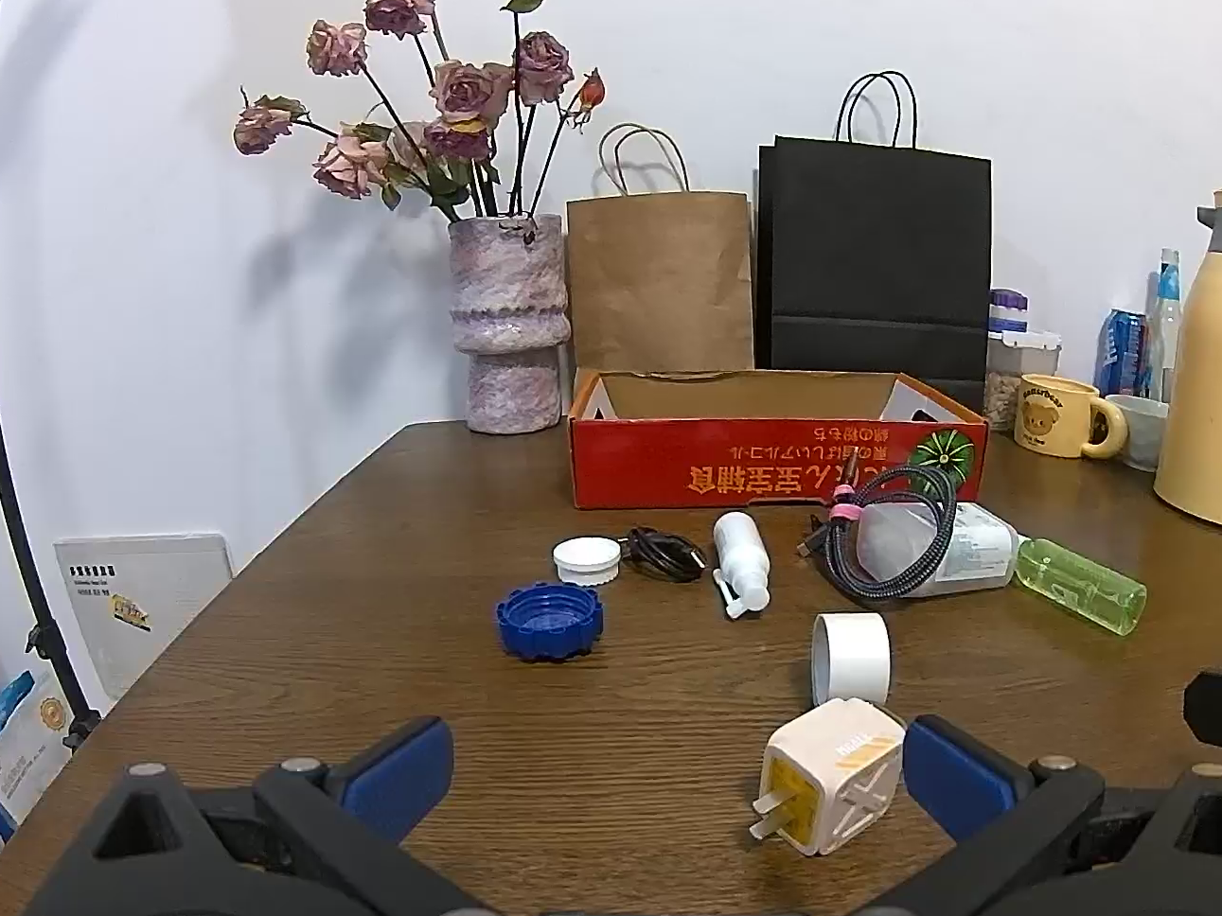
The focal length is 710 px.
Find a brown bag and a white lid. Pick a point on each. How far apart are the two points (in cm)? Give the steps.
Brown bag: at (660, 268), depth: about 75.0 cm
White lid: at (591, 558), depth: about 42.6 cm
Offset in the image plane: about 32.2 cm
Depth offset = 75.0 - 42.6 = 32.4 cm
Distance = sqrt(offset in the image plane^2 + depth offset^2) = sqrt(32.2^2 + 32.4^2) = 45.7 cm
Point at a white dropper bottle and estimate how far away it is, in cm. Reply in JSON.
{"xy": [738, 545], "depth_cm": 41.6}
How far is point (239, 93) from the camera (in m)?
0.669
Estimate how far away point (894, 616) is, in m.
0.389
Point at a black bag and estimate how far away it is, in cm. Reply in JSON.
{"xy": [875, 242], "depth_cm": 69.9}
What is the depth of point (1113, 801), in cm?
8.3
